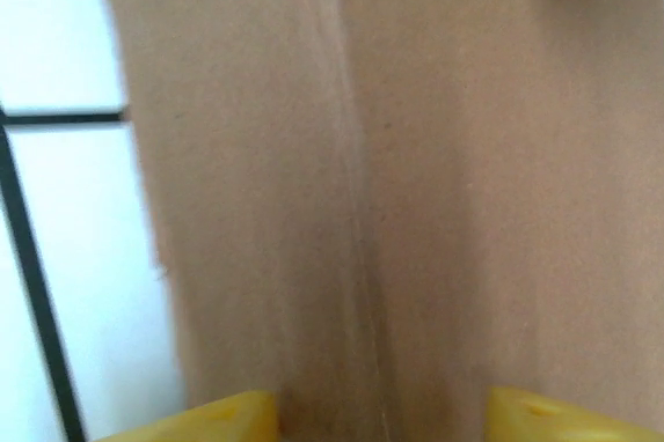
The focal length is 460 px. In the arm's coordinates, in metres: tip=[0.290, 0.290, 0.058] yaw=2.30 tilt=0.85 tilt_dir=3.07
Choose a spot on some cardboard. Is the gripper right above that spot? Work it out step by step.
Cardboard: at (464, 193)
Going straight down, the gripper lands at: (366, 408)
Gap right in the image ~ 0.022 m
Gap up in the image ~ 0.047 m
Image right, in the arm's axes = (cos(yaw), sin(yaw)) = (cos(2.30), sin(2.30)) = (-0.666, 0.746)
Image up, in the arm's axes = (-sin(yaw), cos(yaw)) = (-0.746, -0.666)
Move = gap right * image right + gap up * image up = 0.022 * (-0.666, 0.746) + 0.047 * (-0.746, -0.666) = (-0.050, -0.015) m
Goal = tip + move = (0.290, 0.290) + (-0.050, -0.015) = (0.240, 0.275) m
Distance to move = sqrt((-0.050)**2 + (-0.015)**2) = 0.052 m
Lined up (within 0.02 m)? 0.052 >= 0.02, so no
